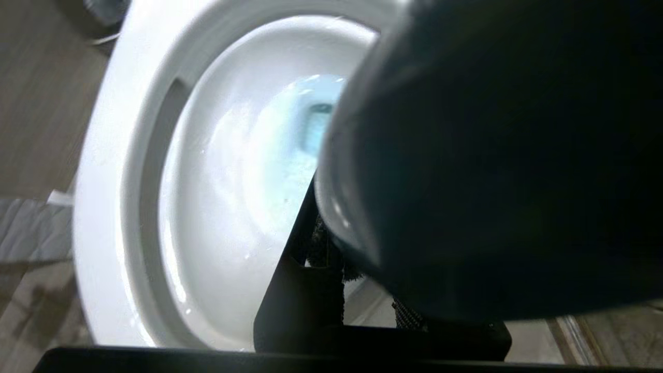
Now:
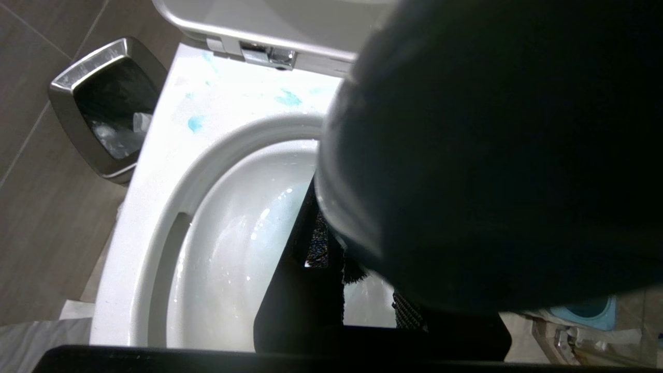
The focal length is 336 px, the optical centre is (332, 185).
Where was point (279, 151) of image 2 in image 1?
[295, 28]
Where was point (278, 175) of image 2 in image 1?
[289, 61]
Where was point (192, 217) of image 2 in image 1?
[190, 91]
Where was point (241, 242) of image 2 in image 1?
[242, 133]
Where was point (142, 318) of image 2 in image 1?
[131, 186]
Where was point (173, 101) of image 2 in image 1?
out of view
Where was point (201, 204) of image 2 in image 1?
[201, 77]
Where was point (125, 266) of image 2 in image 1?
[113, 126]
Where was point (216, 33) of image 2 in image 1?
out of view
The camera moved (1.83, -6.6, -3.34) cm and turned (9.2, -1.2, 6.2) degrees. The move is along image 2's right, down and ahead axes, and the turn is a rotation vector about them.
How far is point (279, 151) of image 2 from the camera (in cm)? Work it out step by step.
Same point in image 1: (295, 28)
Lens distortion: small
Corrected for the turn = (295, 28) rotated by (-9.2, 1.2, -6.2) degrees = (291, 94)
Shift in y = 94 − 151 = -57 px
Pixels from centre = 94 − 185 = -91 px
Depth = (focal length × move down − pixels from centre × move ahead) ÷ shift = (336 × (-6.6) − (-91) × (-3.34)) ÷ (-57) = (-2217.6 − 303.94) ÷ (-57) = -2521.54 ÷ (-57) = 44.2 cm
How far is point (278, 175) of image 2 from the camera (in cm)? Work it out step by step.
Same point in image 1: (289, 61)
Lens distortion: small
Corrected for the turn = (289, 61) rotated by (-9.2, 1.2, -6.2) degrees = (288, 124)
Shift in y = 124 − 175 = -51 px
Pixels from centre = 124 − 185 = -61 px
Depth = (focal length × move down − pixels from centre × move ahead) ÷ shift = (336 × (-6.6) − (-61) × (-3.34)) ÷ (-51) = (-2217.6 − 203.74) ÷ (-51) = -2421.34 ÷ (-51) = 47.5 cm
